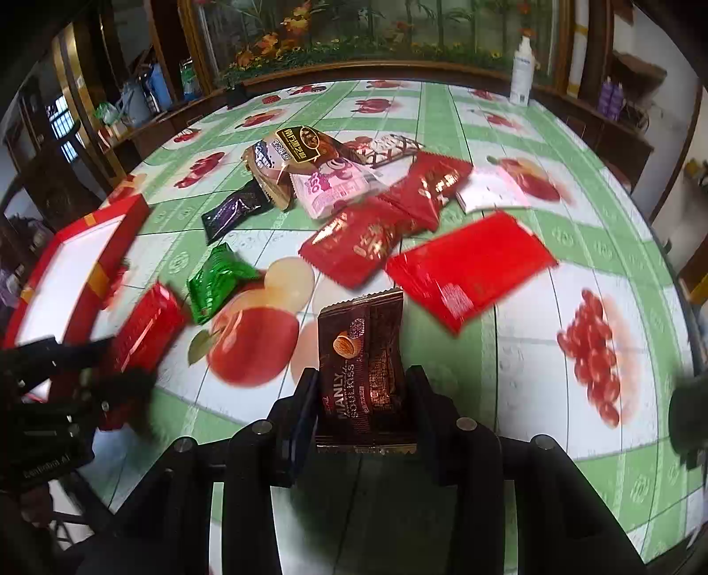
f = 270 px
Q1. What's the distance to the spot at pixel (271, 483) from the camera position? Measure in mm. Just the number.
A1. 63

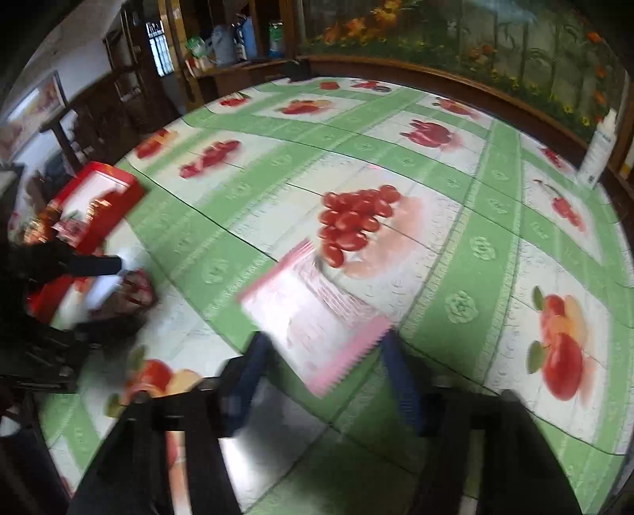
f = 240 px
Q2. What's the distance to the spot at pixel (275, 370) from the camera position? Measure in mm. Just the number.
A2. 118

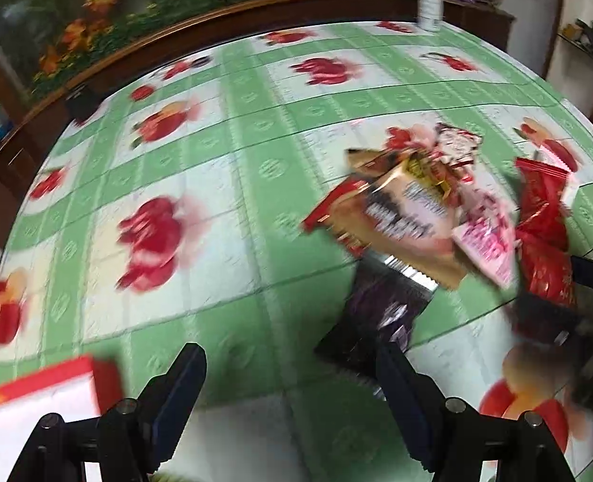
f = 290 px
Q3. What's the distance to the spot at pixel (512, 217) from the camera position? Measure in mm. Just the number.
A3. 171

